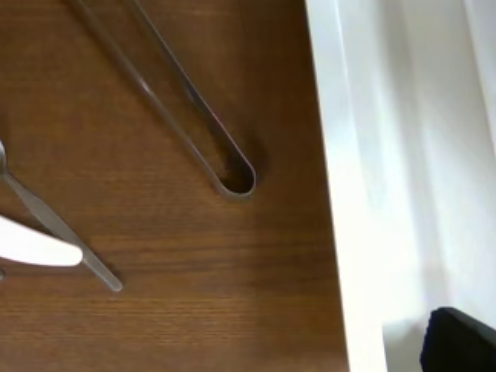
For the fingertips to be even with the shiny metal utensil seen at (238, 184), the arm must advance 19.3 centimetres.
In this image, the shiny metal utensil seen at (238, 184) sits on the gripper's right.
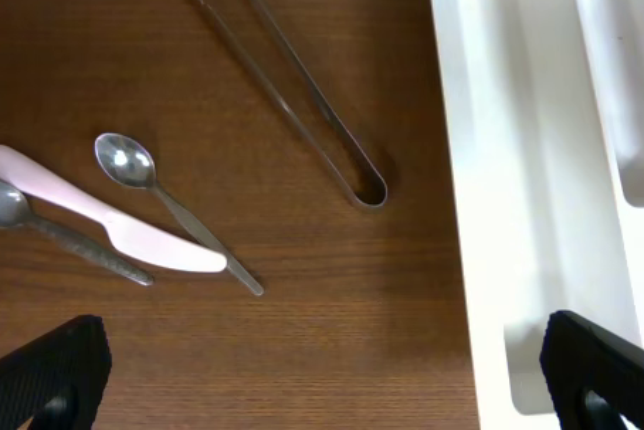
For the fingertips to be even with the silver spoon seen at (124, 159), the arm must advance 18.7 centimetres.
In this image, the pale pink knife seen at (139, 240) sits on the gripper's left.
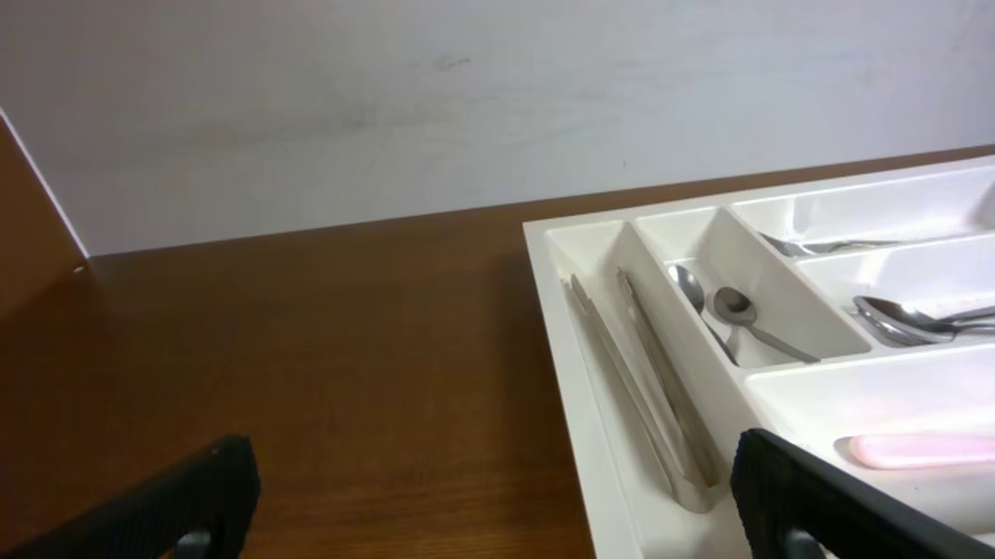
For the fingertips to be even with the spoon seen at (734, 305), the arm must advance 26.4 centimetres.
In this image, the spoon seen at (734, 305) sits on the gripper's right.
